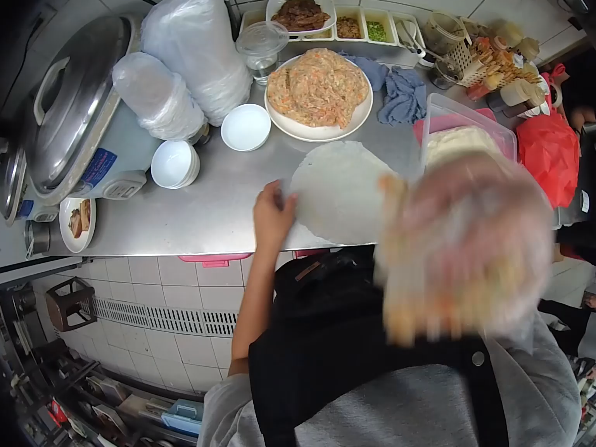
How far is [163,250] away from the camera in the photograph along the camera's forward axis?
534 millimetres

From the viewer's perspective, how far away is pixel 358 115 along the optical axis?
484mm

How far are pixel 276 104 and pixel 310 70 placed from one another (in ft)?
0.344

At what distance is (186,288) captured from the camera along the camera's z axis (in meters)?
1.376

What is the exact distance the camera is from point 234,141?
0.468m

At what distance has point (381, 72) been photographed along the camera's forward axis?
0.467m

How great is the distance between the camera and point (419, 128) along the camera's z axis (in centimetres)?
48.0

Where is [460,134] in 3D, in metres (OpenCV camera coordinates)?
(0.371, -0.212, 0.433)

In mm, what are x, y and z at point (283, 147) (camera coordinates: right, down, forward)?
(-36, -173, 528)

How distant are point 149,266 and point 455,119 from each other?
5.899 feet

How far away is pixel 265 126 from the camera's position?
1.504ft

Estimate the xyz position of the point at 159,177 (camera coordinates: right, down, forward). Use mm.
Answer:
(-308, -100, 456)

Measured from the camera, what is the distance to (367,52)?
18.33 inches

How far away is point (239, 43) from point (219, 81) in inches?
3.48

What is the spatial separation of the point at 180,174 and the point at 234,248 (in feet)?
0.656

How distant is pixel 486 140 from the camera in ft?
1.361
